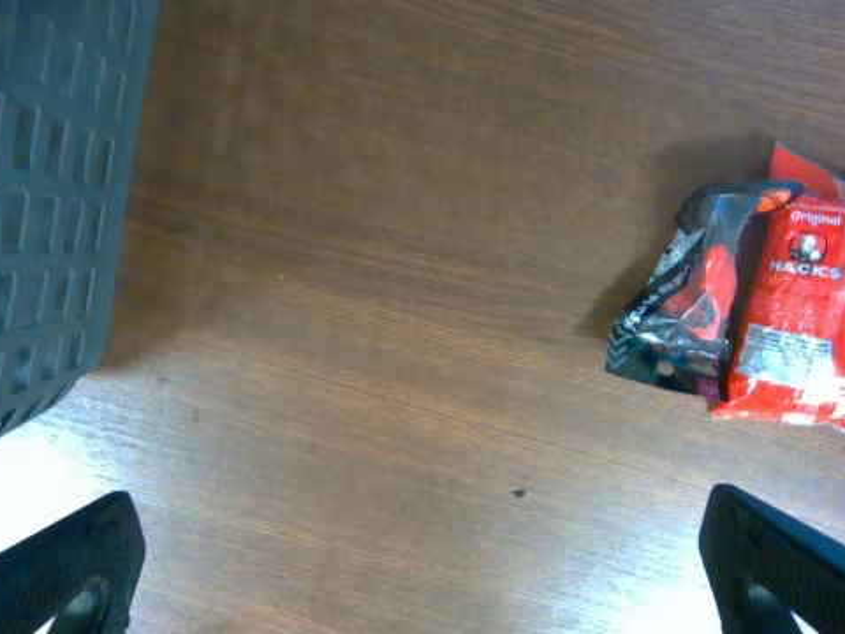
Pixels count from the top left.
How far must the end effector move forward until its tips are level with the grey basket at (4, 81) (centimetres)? 17.1
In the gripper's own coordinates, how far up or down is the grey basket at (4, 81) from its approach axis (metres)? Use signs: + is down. -0.058
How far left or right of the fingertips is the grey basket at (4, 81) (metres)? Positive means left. +0.167
